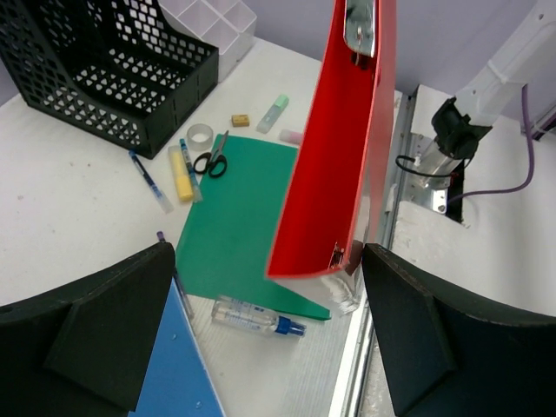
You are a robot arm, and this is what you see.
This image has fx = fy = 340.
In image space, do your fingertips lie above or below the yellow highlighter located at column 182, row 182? below
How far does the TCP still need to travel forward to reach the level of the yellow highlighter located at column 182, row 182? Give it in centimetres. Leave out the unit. 31.4
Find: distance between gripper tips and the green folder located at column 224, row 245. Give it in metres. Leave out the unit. 0.389
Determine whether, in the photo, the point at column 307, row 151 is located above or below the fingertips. above
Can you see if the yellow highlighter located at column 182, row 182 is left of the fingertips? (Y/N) Y
